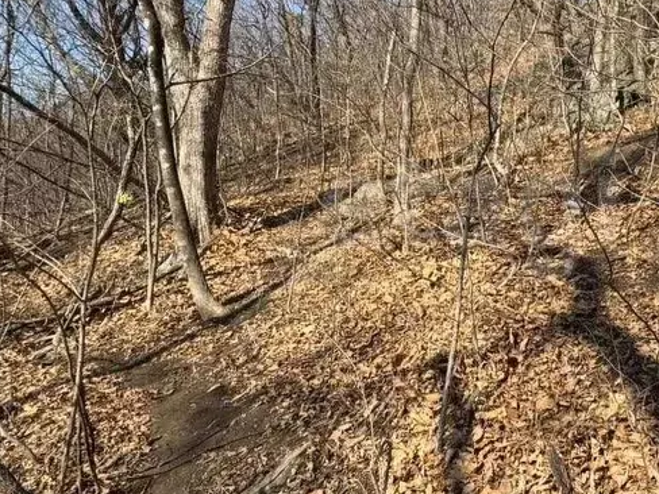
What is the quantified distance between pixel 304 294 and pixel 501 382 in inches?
104

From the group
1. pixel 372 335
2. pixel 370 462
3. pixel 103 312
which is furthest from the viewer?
pixel 103 312

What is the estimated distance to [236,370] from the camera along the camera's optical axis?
16.7 ft

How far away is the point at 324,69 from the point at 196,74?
4.14 meters

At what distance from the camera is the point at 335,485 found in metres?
3.46

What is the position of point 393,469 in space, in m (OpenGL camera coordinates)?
(0.40, -1.27, -3.38)

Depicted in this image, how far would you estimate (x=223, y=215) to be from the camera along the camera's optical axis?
8.03 meters

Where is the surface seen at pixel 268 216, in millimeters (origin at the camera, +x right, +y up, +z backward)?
(-749, 453, -8486)

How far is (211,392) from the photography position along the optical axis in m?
4.94

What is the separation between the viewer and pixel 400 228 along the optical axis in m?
6.49

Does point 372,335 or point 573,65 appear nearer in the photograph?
point 372,335

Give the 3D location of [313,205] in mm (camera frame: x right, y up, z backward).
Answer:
(-131, 623, -8637)

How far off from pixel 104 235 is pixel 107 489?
5.21 feet

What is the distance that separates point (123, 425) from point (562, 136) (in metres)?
7.10

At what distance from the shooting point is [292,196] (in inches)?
368

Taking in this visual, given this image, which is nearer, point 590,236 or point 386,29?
point 590,236

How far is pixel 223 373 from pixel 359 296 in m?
1.31

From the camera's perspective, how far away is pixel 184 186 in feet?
25.5

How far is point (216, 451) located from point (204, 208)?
4.07 m

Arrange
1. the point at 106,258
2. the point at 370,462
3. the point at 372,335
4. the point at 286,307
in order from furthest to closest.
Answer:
1. the point at 106,258
2. the point at 286,307
3. the point at 372,335
4. the point at 370,462

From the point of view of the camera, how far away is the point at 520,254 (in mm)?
5245

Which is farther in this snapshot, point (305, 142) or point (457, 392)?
point (305, 142)

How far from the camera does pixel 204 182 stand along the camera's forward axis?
7673 millimetres
